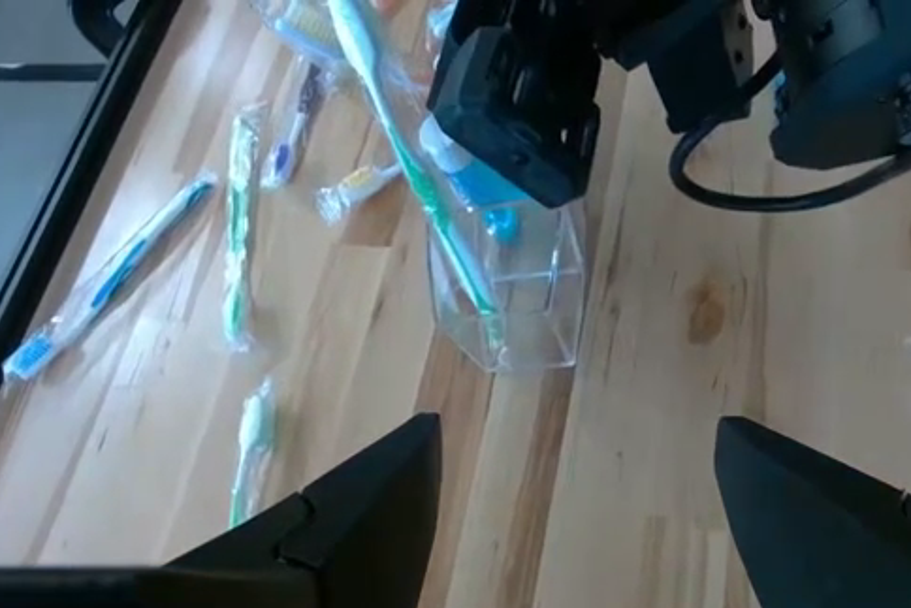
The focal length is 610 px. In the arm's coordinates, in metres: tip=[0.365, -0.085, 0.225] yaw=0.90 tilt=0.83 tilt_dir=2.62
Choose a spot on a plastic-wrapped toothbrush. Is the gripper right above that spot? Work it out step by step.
Plastic-wrapped toothbrush: pixel (95, 292)
Spot straight below the gripper: (612, 579)
Offset right in the image ≈ -0.350 m
Offset up in the image ≈ 0.195 m
Image right, in the arm's axes = (cos(yaw), sin(yaw)) = (cos(0.90), sin(0.90)) = (0.622, 0.783)
Image up, in the arm's axes = (-sin(yaw), cos(yaw)) = (-0.783, 0.622)
Move = offset right × image right + offset up × image up = -0.350 × (0.622, 0.783) + 0.195 × (-0.783, 0.622) = (-0.370, -0.153) m
New position = tip + move = (0.365, -0.085) + (-0.370, -0.153) = (-0.005, -0.238) m
Distance to move = √((-0.370)² + (-0.153)²) = 0.400 m
Lined up (within 0.02 m)? 0.400 ≥ 0.02, so no
